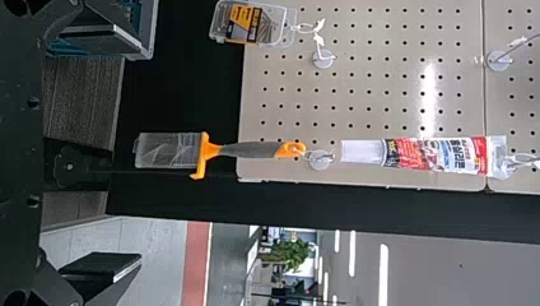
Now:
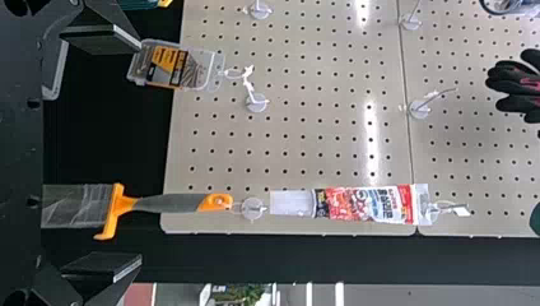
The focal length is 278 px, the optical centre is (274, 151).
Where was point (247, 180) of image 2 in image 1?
[314, 133]
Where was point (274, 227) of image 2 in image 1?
[339, 178]
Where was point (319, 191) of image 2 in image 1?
[389, 141]
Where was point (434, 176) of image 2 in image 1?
[511, 132]
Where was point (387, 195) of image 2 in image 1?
[460, 146]
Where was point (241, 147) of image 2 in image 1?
[308, 102]
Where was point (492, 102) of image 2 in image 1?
out of view
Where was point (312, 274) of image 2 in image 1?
[374, 223]
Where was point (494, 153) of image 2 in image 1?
out of view
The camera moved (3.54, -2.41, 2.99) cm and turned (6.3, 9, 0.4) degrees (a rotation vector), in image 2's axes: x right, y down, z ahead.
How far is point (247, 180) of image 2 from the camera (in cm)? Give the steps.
In image 1: (314, 133)
Lens distortion: small
With the camera's turn undone = (314, 133) rotated by (-6.3, -9, -0.4) degrees = (270, 164)
Parallax in x = 270 - 247 = 23 px
Pixels from centre = 270 - 274 = -4 px
Depth = (focal length * move right - pixels from centre * move ahead) / parallax = (278 * 3.54 - (-4) * 2.99) / 23 = (984.12 - (-11.96)) / 23 = 996.08 / 23 = 43.3 cm
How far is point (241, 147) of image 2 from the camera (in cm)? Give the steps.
In image 1: (308, 102)
Lens distortion: small
With the camera's turn undone = (308, 102) rotated by (-6.3, -9, -0.4) degrees = (264, 133)
Parallax in x = 264 - 241 = 23 px
Pixels from centre = 264 - 274 = -10 px
Depth = (focal length * move right - pixels from centre * move ahead) / parallax = (278 * 3.54 - (-10) * 2.99) / 23 = (984.12 - (-29.9)) / 23 = 1014.02 / 23 = 44.1 cm
